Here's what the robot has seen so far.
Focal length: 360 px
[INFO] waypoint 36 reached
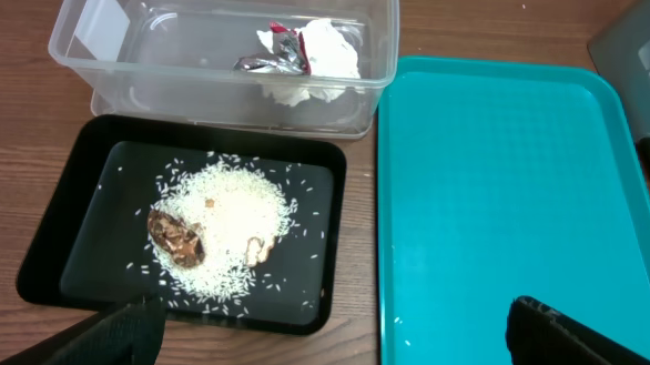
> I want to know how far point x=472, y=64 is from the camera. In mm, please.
445 mm
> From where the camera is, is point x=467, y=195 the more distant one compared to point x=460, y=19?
No
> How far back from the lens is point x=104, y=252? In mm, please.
358 mm
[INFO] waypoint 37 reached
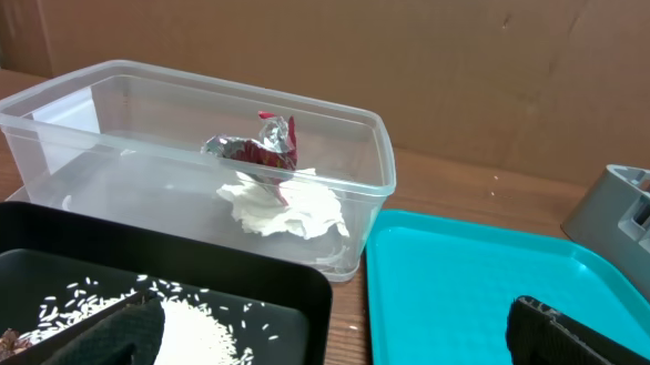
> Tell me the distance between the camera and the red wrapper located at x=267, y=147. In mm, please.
257 mm
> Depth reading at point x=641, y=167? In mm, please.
615 mm
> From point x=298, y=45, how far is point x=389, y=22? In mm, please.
138 mm
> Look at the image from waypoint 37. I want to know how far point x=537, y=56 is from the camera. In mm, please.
529 mm
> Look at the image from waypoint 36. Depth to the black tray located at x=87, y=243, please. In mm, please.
361 mm
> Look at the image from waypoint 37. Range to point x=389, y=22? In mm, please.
518 mm
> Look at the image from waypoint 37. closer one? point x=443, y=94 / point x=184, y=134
Point x=184, y=134
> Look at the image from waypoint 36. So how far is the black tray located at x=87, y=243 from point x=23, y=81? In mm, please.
227 mm
